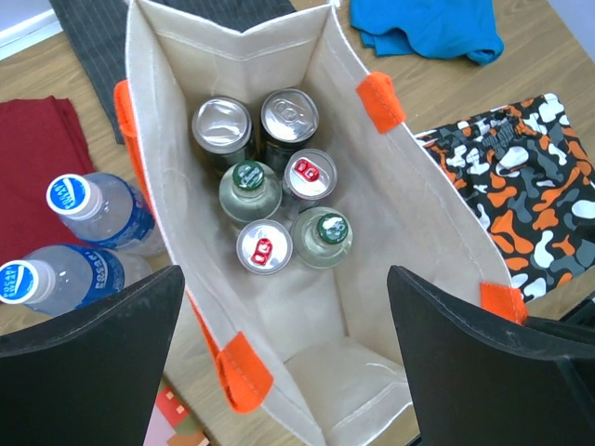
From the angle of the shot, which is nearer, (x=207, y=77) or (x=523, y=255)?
(x=207, y=77)

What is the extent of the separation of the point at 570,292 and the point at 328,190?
405 mm

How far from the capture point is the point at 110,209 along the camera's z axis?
29.0cm

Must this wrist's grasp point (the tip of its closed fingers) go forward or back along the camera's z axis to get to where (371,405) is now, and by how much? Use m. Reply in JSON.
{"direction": "forward", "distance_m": 0.087}

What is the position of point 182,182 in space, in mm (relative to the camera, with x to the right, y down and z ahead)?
(-93, -36, 289)

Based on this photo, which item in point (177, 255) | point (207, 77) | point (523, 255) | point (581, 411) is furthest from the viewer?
point (523, 255)

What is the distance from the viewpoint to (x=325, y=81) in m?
0.320

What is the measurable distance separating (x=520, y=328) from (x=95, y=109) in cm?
53.8

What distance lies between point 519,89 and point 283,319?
48.9cm

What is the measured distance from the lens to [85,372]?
0.083 meters

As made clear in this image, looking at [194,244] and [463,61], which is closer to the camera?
[194,244]

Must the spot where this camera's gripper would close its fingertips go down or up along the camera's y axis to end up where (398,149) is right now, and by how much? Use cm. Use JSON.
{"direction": "up", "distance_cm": 7.7}

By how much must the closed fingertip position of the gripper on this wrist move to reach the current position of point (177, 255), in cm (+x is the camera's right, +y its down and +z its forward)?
(-6.7, -0.2, 6.8)

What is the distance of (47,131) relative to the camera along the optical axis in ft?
1.470

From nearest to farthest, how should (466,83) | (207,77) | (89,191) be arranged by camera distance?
(89,191) < (207,77) < (466,83)

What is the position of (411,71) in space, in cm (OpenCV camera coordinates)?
(16.4, -23.1, 53.3)

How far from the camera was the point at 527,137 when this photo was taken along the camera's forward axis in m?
0.495

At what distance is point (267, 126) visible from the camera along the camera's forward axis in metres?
0.346

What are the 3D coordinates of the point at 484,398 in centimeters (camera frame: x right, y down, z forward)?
(3.7, 3.4, 7.2)

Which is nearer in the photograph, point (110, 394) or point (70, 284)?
point (110, 394)

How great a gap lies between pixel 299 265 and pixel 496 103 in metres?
0.383

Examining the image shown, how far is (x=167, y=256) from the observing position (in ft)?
1.506

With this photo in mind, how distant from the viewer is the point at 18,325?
429 millimetres

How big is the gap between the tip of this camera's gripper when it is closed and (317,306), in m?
0.330

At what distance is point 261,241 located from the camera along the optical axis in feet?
1.116

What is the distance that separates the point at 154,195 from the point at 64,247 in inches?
5.26

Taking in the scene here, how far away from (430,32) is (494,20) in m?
0.114
